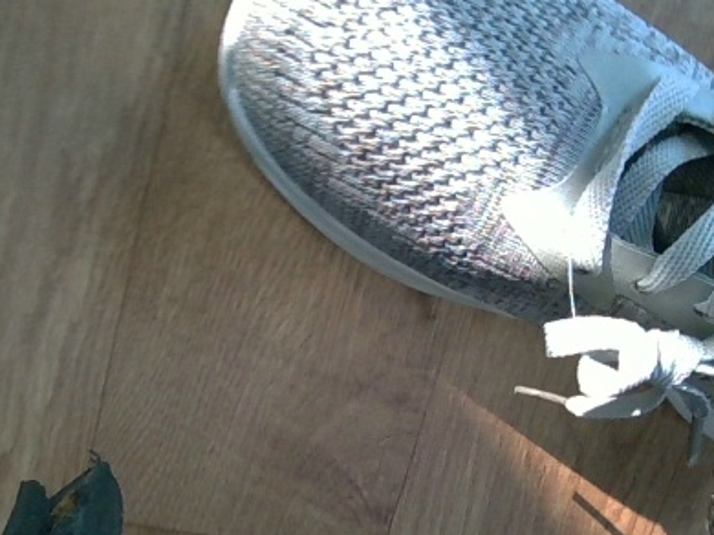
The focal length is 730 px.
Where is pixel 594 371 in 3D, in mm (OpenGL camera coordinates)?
(51, -22, -156)

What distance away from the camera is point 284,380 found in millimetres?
239

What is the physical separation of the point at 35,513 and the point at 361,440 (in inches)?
6.88

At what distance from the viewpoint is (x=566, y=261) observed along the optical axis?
0.552ft

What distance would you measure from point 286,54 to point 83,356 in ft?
0.38

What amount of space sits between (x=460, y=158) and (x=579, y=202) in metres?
0.03

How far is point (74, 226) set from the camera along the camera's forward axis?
0.22m

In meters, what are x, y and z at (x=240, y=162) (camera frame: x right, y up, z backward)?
(-0.035, 0.032, -0.225)

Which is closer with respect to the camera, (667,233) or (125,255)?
(667,233)

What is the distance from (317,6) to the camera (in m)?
0.17

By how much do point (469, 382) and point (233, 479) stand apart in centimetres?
8.8

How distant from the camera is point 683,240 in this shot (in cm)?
15.8

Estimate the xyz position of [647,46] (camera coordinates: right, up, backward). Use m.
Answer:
(0.070, 0.053, -0.182)

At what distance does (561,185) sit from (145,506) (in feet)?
0.55

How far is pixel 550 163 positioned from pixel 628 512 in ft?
0.56

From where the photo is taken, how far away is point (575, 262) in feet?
0.55

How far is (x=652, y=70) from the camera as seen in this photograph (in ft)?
0.57

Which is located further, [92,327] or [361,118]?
[92,327]

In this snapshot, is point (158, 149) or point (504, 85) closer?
point (504, 85)

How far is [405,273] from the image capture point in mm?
216

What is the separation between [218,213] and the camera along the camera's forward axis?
22.6 cm
